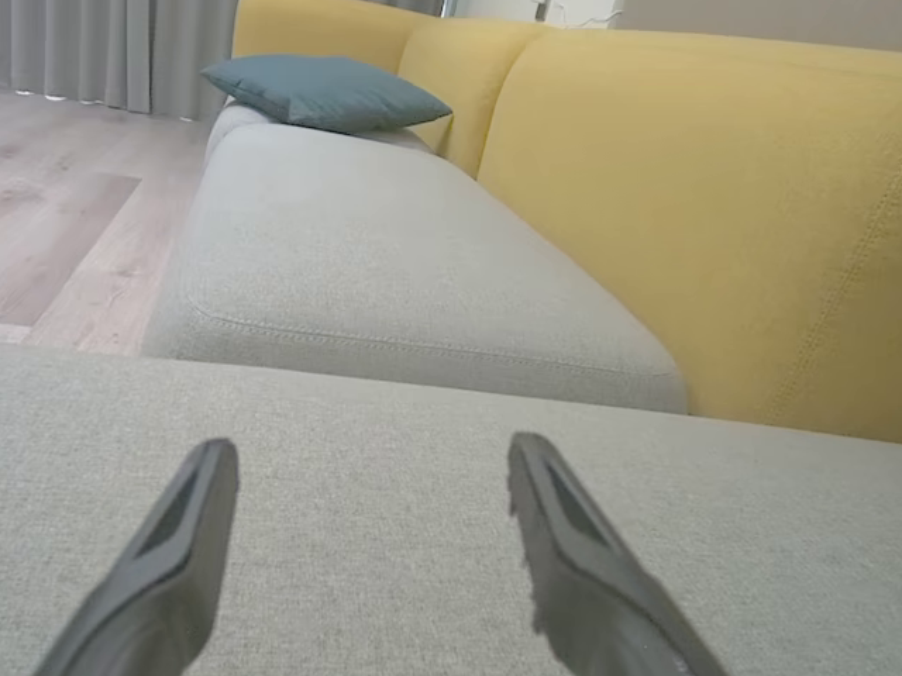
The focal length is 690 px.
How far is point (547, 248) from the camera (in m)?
1.00
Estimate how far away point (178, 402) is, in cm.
40.1
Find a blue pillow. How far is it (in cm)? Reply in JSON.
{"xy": [327, 90], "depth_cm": 163.2}
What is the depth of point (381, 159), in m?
1.31
